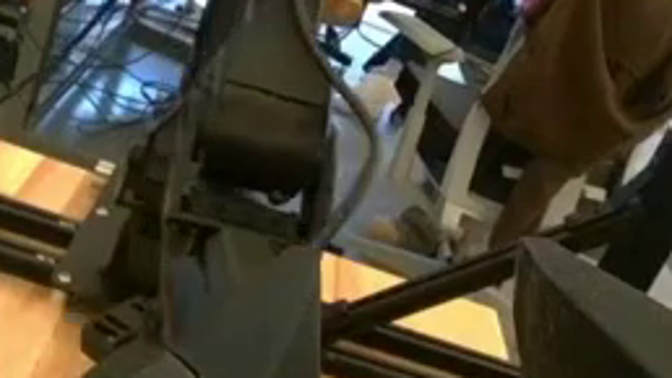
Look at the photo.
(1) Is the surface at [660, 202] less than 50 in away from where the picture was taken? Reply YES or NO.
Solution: YES.
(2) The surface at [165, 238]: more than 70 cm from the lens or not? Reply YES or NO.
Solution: NO.
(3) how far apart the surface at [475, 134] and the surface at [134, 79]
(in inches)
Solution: Straight line: 50.5 in.
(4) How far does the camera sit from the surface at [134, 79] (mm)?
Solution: Roughly 2782 mm.
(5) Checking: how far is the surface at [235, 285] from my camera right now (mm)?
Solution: Roughly 410 mm from the viewpoint.
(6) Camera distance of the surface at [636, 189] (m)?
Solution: The depth is 0.658 m.
